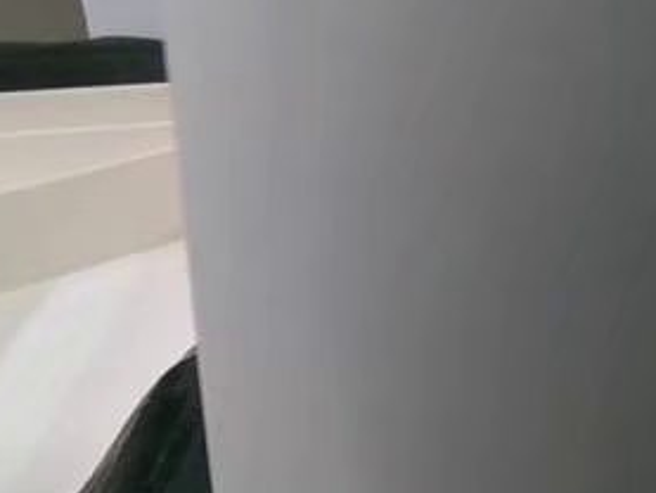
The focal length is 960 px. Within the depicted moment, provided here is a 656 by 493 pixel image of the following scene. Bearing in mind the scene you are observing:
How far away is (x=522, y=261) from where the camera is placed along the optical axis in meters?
0.045

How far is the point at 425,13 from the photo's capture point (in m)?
0.042

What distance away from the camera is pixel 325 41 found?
4.4cm

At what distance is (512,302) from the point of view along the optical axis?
0.046 metres

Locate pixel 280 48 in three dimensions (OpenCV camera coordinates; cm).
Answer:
(-0.2, -0.9, 4.6)

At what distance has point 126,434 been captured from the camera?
2.82 inches

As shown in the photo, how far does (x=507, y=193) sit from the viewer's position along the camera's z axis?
44 millimetres

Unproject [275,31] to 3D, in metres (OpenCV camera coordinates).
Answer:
(-0.002, -0.010, 0.046)

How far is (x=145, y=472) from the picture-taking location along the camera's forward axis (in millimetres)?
66

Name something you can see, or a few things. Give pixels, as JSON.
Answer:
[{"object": "held leg", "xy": [586, 257]}]

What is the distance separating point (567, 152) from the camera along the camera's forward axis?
0.140ft
